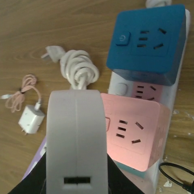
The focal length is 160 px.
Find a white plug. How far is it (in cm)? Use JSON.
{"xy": [31, 119], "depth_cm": 30.7}
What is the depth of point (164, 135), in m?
0.166
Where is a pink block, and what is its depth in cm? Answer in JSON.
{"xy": [135, 131], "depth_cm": 13.5}
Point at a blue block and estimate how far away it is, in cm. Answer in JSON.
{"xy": [145, 38], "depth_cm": 14.2}
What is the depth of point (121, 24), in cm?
15.7
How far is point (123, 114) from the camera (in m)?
0.143
